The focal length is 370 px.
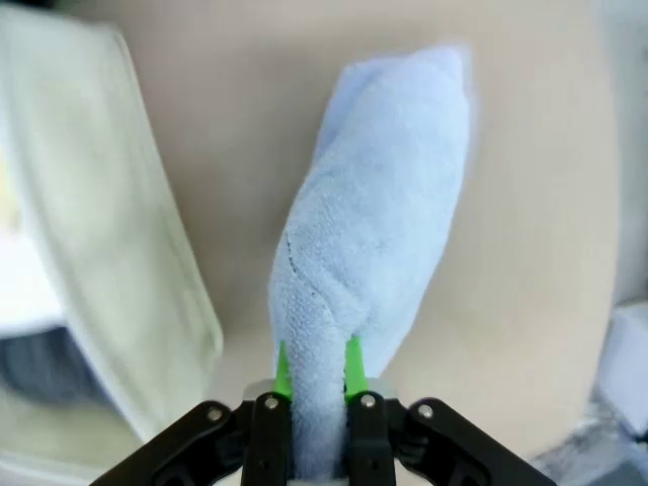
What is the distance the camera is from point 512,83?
201 millimetres

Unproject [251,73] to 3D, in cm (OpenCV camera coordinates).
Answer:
(-4.3, -11.8, 21.8)

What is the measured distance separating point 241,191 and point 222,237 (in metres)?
0.038

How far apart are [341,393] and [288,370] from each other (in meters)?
0.019

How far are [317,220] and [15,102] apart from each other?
0.127 metres

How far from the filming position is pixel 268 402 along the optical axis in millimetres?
100

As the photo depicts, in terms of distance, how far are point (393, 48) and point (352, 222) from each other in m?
0.143

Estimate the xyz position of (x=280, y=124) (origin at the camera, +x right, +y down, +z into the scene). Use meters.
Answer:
(-0.024, -0.085, 0.230)

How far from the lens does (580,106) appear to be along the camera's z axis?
0.198 metres

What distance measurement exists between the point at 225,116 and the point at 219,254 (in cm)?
10.0

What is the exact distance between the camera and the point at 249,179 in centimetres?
24.6

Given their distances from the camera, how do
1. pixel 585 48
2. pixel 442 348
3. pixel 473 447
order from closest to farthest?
pixel 473 447 → pixel 585 48 → pixel 442 348

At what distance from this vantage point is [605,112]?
0.644ft

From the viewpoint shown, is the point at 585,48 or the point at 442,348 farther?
the point at 442,348

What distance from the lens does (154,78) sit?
0.223 m

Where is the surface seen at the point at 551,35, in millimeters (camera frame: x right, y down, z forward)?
(159, -149, 184)

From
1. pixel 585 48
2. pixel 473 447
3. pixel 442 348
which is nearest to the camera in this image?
pixel 473 447

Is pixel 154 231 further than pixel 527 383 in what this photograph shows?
No

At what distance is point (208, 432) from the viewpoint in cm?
8.9

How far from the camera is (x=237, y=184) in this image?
24.8cm

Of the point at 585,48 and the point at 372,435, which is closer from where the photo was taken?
the point at 372,435

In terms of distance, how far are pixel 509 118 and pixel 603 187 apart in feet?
0.319

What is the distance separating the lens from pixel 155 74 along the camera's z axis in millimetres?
222
